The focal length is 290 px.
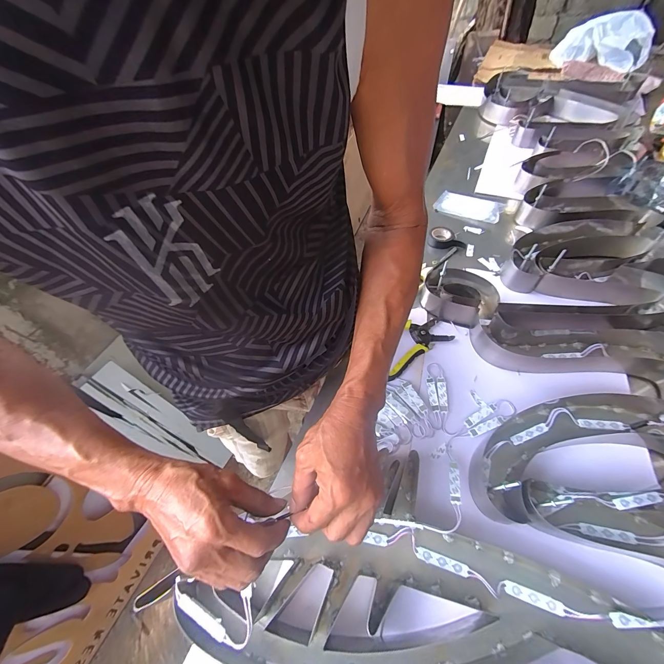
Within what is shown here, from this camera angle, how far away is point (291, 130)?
18.1 centimetres

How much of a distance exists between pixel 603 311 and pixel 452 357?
278 mm

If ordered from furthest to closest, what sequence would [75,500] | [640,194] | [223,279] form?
1. [75,500]
2. [640,194]
3. [223,279]

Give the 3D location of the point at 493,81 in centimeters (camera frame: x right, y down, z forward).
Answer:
(60.4, -93.6, 110.1)

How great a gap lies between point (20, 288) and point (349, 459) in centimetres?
79.6

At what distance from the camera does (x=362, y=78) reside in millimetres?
198

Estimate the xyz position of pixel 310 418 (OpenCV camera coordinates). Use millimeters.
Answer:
(-36, 142, 483)

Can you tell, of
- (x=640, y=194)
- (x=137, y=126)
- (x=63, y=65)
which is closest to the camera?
(x=63, y=65)

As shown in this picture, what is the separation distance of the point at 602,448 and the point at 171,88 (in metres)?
0.599

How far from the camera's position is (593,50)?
3.863 ft

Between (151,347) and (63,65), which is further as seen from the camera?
(151,347)

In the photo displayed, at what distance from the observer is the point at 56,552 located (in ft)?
2.681

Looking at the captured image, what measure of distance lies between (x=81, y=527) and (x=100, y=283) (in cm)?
107.2

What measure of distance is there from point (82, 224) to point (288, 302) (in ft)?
0.525

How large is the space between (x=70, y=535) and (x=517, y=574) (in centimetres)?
112.8

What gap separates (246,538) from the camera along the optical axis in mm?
244

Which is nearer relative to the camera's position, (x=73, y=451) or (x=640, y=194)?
(x=73, y=451)

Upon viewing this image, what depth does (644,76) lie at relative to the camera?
1.073 meters

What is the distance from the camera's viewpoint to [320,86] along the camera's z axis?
0.169 metres

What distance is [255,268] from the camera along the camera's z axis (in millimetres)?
242

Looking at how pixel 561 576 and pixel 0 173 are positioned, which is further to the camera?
pixel 561 576

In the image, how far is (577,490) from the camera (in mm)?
387

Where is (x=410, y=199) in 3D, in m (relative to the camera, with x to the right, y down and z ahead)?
(0.080, -0.135, 0.300)
